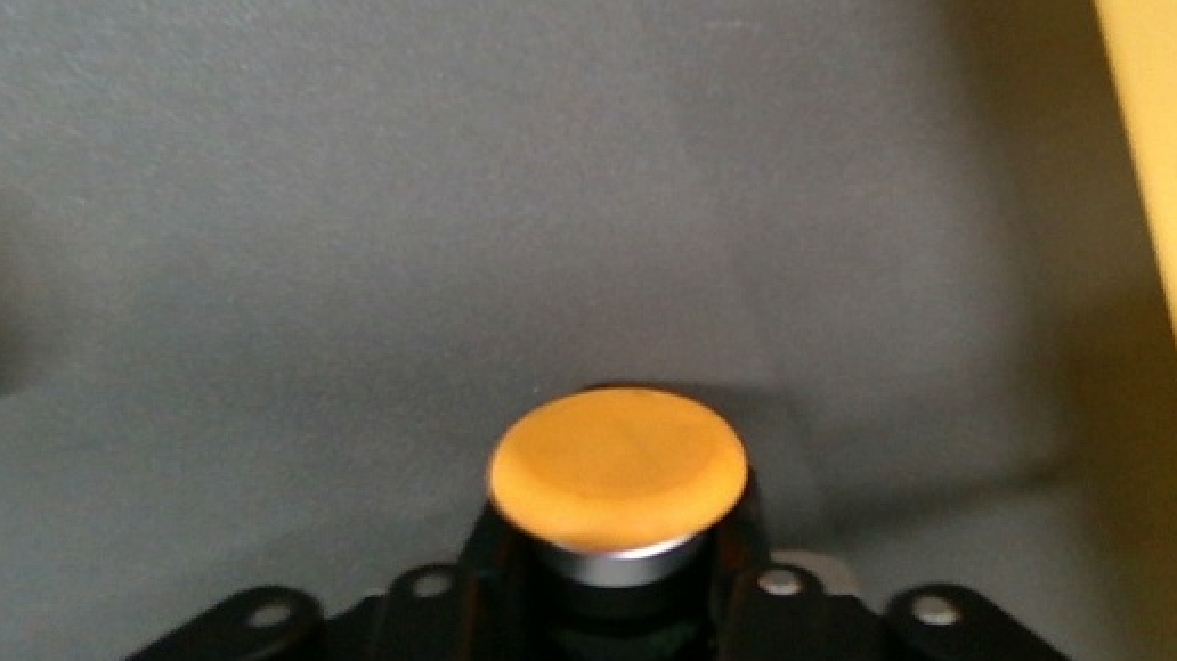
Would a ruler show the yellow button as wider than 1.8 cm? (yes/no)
Yes

